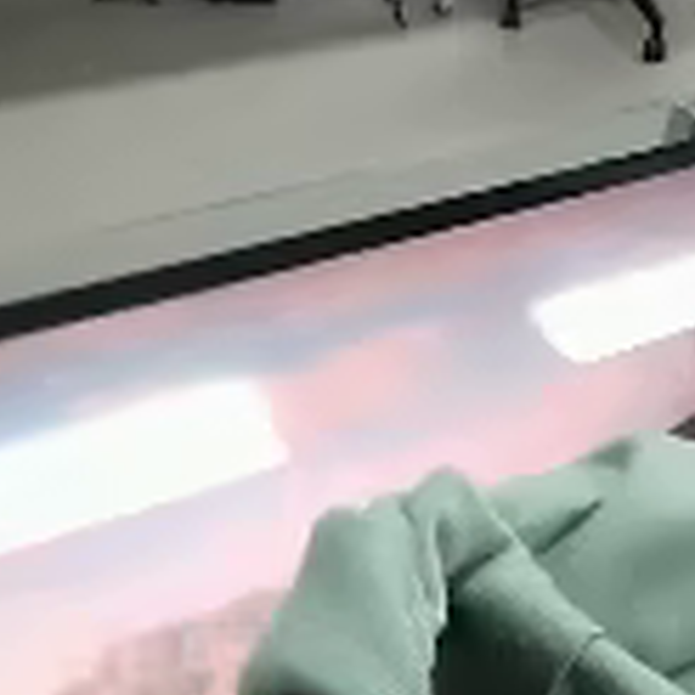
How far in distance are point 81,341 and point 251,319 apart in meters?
0.140

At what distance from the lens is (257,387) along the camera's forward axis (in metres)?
1.066

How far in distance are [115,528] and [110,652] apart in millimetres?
111

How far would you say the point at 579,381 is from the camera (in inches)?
43.45

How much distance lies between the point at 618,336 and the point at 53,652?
1.837 ft

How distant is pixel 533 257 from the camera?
1250 millimetres

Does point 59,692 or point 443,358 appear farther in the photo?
point 443,358

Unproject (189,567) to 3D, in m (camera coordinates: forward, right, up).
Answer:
(0.906, -0.106, -0.148)

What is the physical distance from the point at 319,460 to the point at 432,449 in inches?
3.45

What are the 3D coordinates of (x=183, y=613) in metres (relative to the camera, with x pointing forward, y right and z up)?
(0.873, -0.106, -0.172)

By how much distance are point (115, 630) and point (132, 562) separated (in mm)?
60

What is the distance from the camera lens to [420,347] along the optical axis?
112.5 centimetres

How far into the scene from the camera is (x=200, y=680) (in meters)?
0.831

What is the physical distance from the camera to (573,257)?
1.256m

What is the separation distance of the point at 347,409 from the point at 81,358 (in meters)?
0.213

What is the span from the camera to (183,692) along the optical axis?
82.2 cm

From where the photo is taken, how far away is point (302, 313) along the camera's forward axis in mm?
1151

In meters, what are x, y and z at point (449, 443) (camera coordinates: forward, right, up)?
(1.030, 0.077, -0.073)

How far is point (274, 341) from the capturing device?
1115 millimetres
